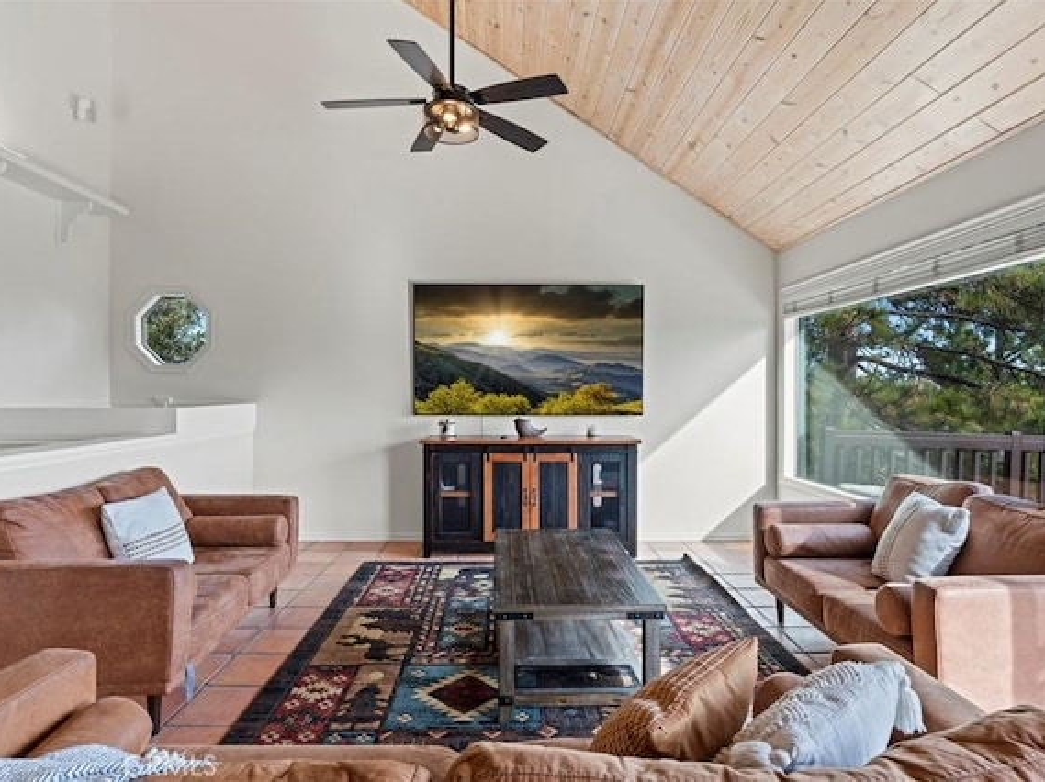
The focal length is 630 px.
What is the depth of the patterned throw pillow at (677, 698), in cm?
102.4
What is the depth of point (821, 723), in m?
0.993
